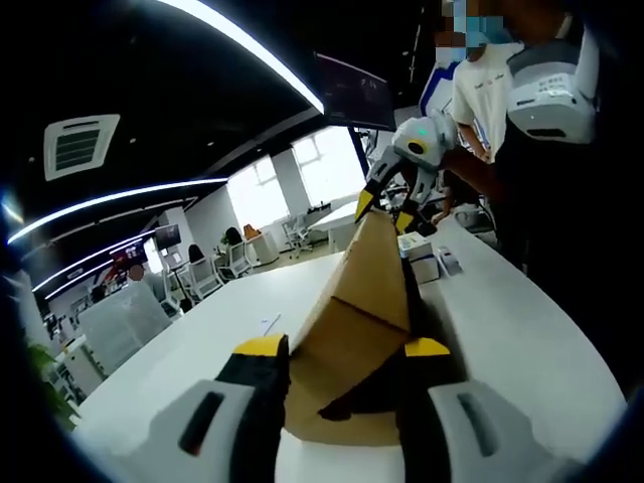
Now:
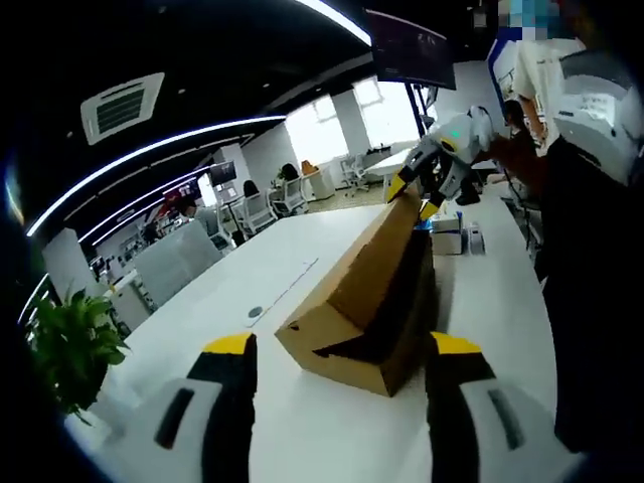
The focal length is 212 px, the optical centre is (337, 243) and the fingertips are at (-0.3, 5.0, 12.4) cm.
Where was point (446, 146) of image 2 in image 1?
[414, 147]
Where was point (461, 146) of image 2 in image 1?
[430, 144]
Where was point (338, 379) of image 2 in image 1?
[346, 443]
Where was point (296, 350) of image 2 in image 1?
[294, 421]
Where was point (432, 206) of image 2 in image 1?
[406, 216]
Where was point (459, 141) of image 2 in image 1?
[427, 139]
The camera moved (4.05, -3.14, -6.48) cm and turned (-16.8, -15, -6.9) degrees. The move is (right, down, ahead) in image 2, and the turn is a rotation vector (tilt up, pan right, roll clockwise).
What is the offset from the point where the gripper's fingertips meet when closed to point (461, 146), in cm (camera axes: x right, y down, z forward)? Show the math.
Same point in image 1: (430, 144)
Lens distortion: significant, but it mostly cancels in the depth
Without the rotation = (430, 144) rotated by (16.8, 15, 6.9) degrees = (565, 42)
Disparity in x = 565 - 461 = 104 px
Pixels from centre = 565 - 337 = 228 px
Depth = (focal length × move right - pixels from centre × move ahead) / disparity = (212 × 4.05 - 228 × (-6.48)) / 104 = (858.6 - (-1477.44)) / 104 = 2336.04 / 104 = 22.5 cm
Right of the camera ≈ 16.4 cm
Down from the camera ≈ -12.8 cm
Offset = (right, down, depth) - fingertips = (16.4, -12.8, 22.5) - (-0.3, 5.0, 12.4) = (16.7, -17.8, 10.1) cm
Would the fingertips close on that exact spot? no
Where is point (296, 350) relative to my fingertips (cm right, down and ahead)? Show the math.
Same point in image 1: (294, 421)
Lens distortion: too large to triangulate
Estimated depth ≈ 25.0 cm
Right of the camera ≈ -5.4 cm
Down from the camera ≈ 14.2 cm
Offset = (right, down, depth) - fingertips = (-5.4, 14.2, 25.0) - (-0.3, 5.0, 12.4) = (-5.1, 9.2, 12.6) cm
Would the fingertips close on that exact spot? no
